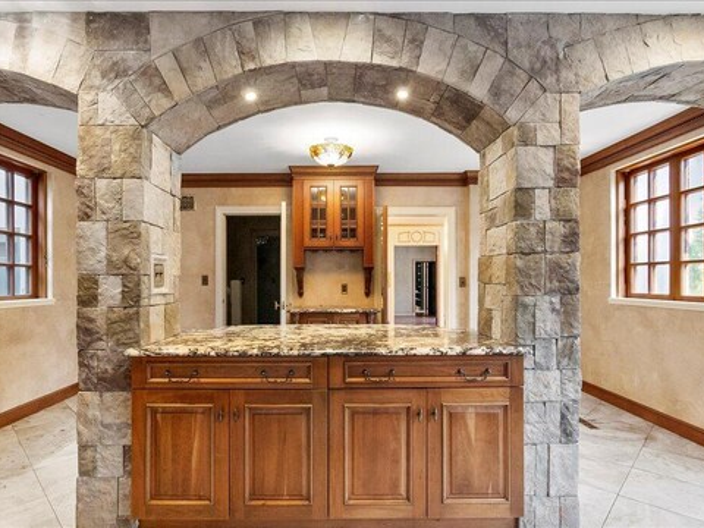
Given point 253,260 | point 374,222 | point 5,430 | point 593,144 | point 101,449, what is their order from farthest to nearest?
point 253,260, point 374,222, point 593,144, point 5,430, point 101,449

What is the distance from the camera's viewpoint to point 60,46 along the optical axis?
2020 millimetres

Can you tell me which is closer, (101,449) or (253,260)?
(101,449)

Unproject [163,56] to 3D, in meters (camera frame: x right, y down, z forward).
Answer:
(-0.87, -0.96, 2.06)

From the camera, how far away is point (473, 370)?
2114 mm

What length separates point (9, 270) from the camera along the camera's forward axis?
3.62 metres

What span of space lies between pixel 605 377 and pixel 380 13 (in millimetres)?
3840

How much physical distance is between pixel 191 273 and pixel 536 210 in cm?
399

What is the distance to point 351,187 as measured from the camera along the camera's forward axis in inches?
194

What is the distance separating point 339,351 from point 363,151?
272 centimetres

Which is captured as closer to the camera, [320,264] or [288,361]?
[288,361]

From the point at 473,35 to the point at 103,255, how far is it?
199 cm

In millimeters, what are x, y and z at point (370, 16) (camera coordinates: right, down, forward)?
(80, -1137, 2113)

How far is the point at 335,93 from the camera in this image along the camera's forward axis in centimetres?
239

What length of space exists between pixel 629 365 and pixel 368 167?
299 cm

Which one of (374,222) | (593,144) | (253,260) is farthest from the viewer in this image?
(253,260)

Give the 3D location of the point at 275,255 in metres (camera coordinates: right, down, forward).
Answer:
(-1.26, -0.13, 7.37)

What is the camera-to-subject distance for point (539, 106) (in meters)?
2.19

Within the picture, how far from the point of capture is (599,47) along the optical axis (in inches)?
86.5

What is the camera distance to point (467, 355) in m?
2.10

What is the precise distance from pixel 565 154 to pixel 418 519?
1.81 metres

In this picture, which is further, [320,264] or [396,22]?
[320,264]

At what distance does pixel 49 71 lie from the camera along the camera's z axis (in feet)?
6.60
